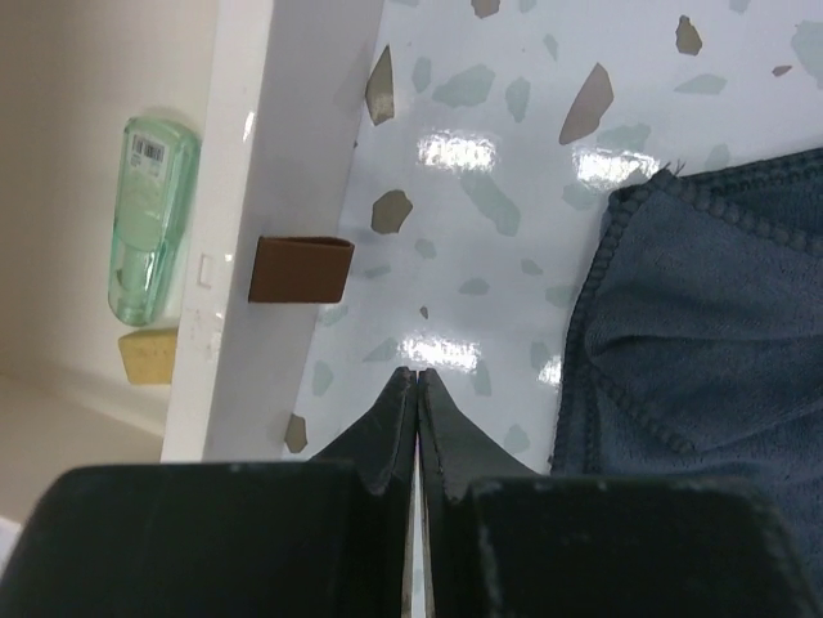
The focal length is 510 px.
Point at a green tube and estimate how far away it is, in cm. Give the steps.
Position in the image: (153, 218)
Edges: (139, 325), (165, 118)
Size in pixels = √((165 − 139)² + (325 − 118)²) = 209 px
Actual size ≈ 8.5 cm
Depth = focal length × actual size ÷ size in pixels = 510 × 8.5 ÷ 209 = 20.7 cm
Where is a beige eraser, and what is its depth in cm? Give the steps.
Position in the image: (149, 355)
Edges: (148, 330), (148, 384)
Size in pixels = 384 − 330 = 54 px
Actual size ≈ 2.4 cm
Depth = focal length × actual size ÷ size in pixels = 510 × 2.4 ÷ 54 = 22.7 cm
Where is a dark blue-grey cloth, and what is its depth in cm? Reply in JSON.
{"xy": [695, 335], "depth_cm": 16.2}
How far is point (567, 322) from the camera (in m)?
0.20
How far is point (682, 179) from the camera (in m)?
0.16
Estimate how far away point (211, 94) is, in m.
0.12
